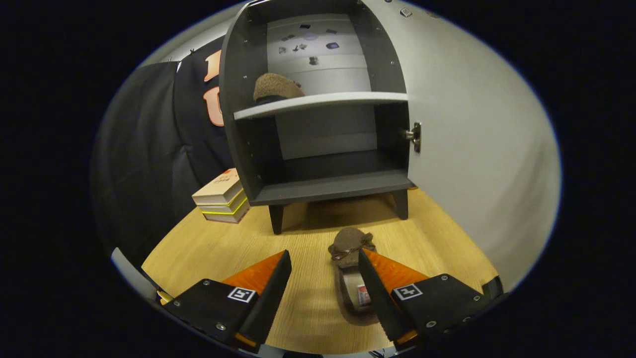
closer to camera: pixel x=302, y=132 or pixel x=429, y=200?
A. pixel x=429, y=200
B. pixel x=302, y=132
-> A
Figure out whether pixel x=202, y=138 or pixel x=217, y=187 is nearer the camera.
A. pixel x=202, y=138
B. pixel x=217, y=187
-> B
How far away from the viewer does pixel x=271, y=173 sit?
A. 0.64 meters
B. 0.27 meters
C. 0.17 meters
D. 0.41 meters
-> D
